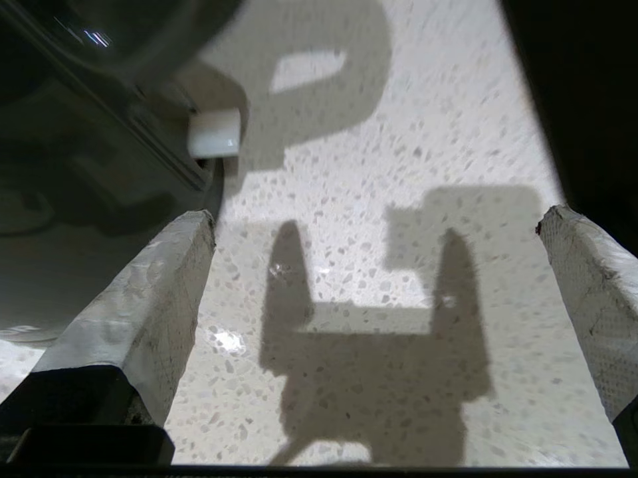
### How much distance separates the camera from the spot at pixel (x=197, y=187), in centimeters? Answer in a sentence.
The z-distance from the camera to the spot at pixel (x=197, y=187) is 17.1 centimeters.

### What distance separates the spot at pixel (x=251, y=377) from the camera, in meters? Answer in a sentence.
The distance from the camera to the spot at pixel (x=251, y=377) is 0.173 meters.

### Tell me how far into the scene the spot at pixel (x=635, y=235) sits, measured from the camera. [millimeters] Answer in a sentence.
The distance from the camera to the spot at pixel (x=635, y=235) is 163 millimeters.

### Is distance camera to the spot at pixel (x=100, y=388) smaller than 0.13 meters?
yep

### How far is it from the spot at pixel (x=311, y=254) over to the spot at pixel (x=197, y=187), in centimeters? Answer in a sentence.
distance from the spot at pixel (x=311, y=254) to the spot at pixel (x=197, y=187) is roughly 5.3 centimeters

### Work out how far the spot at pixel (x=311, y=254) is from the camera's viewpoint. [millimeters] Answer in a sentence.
Measured from the camera, the spot at pixel (x=311, y=254) is 186 millimeters away.

